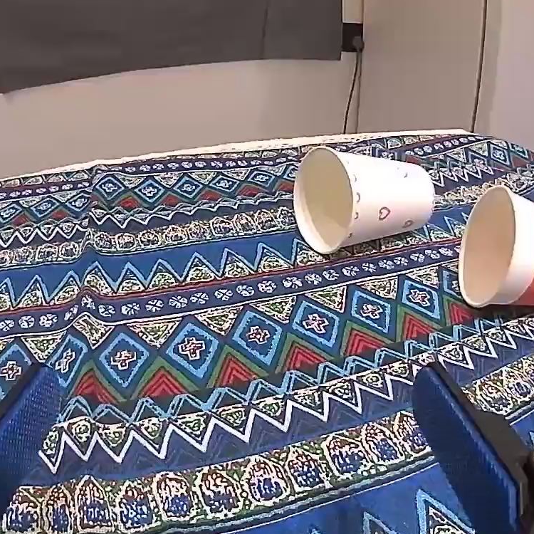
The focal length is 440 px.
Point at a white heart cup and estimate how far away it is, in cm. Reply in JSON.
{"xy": [363, 207], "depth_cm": 27.2}
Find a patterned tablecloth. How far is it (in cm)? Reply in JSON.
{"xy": [205, 421], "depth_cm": 18.9}
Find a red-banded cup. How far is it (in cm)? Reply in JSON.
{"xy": [533, 260], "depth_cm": 20.7}
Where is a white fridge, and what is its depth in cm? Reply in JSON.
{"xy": [470, 14], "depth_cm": 75.4}
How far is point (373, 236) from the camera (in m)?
0.292
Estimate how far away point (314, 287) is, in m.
0.276
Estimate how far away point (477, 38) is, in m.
0.762
